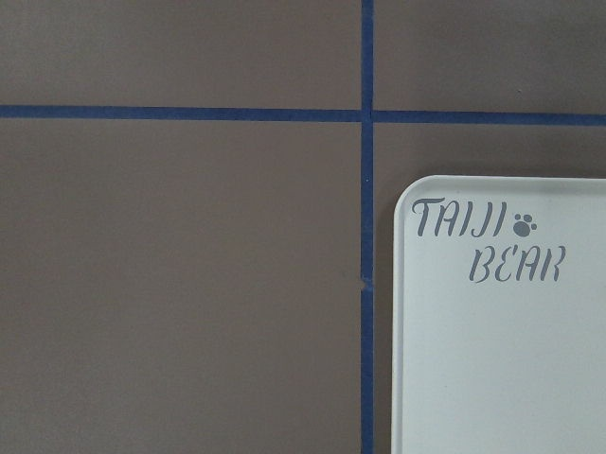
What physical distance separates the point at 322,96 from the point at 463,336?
0.226 metres

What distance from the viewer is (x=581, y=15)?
1.201 feet

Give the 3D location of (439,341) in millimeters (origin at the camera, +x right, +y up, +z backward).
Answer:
(111, -91, -357)

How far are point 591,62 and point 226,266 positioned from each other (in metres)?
0.347

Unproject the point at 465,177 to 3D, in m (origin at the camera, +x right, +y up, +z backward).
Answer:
(0.128, 0.041, -0.348)

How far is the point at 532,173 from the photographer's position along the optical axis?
1.193ft

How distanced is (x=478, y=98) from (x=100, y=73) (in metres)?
0.305

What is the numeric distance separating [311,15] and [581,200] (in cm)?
26.9

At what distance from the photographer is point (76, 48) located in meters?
0.347

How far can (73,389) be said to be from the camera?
1.135 feet

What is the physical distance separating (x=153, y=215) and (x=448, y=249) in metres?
0.238

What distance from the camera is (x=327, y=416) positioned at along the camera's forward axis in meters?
0.355

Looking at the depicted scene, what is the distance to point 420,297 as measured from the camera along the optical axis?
0.357m

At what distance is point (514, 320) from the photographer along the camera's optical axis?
361 millimetres

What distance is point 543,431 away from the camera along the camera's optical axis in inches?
14.17

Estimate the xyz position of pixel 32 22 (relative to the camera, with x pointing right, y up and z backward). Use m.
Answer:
(-0.214, 0.164, -0.345)

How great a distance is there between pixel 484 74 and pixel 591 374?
10.38 inches

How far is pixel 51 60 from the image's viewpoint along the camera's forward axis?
0.346 metres
